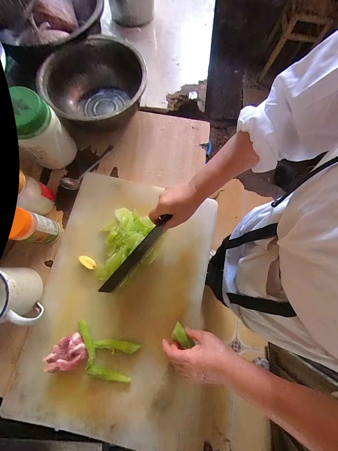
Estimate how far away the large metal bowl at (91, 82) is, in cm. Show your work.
Edges: (35, 82), (147, 82)
Actual size ≈ 30.6 cm
Apparent size = 147 - 35 = 112 px
Focal length ≈ 180 px
Distance = focal length · actual size / apparent size = 180 · 30.6 / 112 = 49.2 cm
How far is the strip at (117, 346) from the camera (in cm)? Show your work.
Edges: (93, 343), (140, 348)
Actual size ≈ 10.3 cm
Apparent size = √((140 - 93)² + (348 - 343)²) = 47 px
Distance = focal length · actual size / apparent size = 180 · 10.3 / 47 = 39.4 cm
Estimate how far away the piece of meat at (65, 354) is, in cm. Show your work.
Edges: (44, 368), (86, 349)
Actual size ≈ 9.8 cm
Apparent size = √((86 - 44)² + (368 - 349)²) = 46 px
Distance = focal length · actual size / apparent size = 180 · 9.8 / 46 = 38.3 cm
